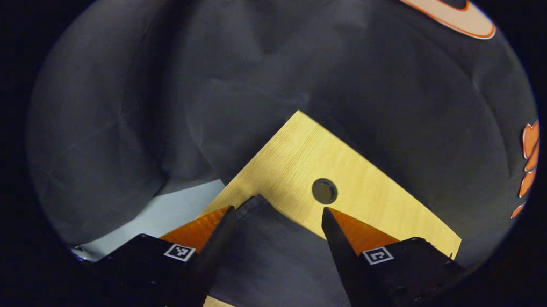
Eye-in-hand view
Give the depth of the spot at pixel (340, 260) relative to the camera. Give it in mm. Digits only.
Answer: 88
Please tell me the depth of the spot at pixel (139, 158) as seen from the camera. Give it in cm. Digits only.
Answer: 47.0
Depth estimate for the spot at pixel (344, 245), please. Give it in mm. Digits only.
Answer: 90
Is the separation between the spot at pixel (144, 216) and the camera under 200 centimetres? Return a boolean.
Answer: true
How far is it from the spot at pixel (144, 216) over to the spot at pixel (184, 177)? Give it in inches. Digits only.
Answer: 19.0
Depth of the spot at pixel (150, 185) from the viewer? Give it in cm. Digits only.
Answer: 66.8
